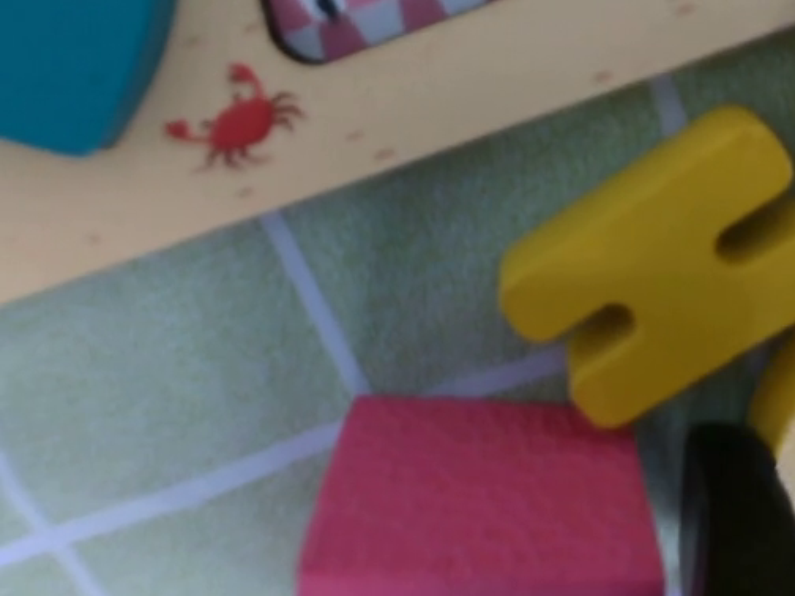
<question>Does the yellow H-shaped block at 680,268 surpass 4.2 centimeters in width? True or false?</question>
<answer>False</answer>
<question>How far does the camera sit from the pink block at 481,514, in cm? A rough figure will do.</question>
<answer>~10 centimeters</answer>
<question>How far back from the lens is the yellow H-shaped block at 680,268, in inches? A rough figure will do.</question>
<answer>~4 inches</answer>
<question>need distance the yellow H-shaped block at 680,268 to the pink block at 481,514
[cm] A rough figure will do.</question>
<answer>~3 centimeters</answer>
